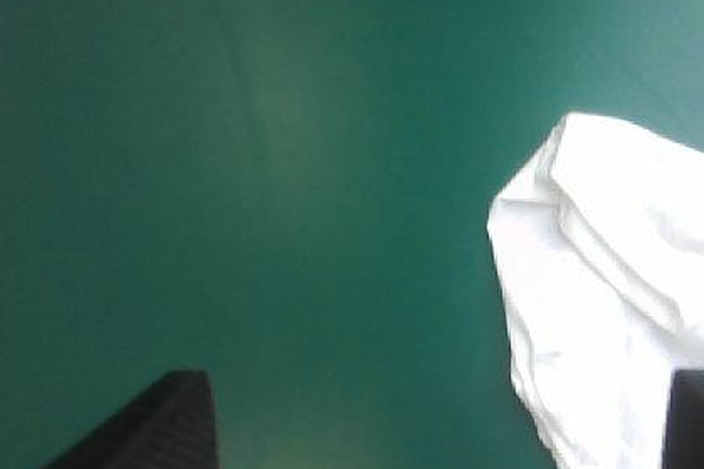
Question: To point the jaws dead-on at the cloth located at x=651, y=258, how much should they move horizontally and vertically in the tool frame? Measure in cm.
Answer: Go 9.9 centimetres to the right and 8.4 centimetres down.

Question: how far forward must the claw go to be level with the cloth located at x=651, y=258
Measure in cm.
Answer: Close to 24.7 centimetres.

